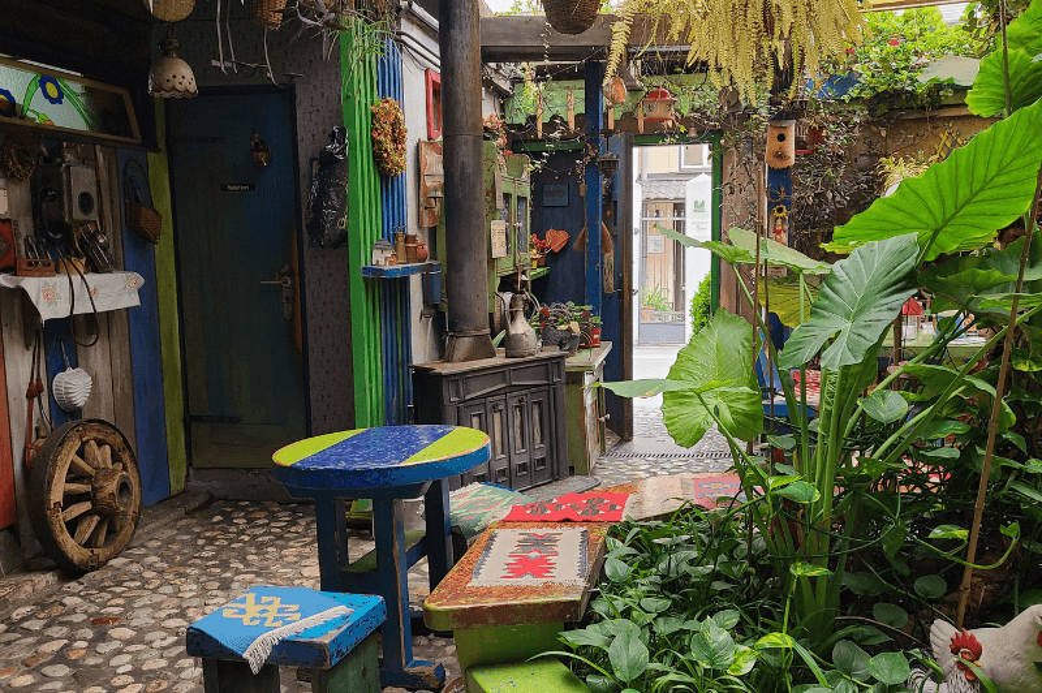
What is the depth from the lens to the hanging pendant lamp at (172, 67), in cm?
415.2
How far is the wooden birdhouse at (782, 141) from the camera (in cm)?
546.9
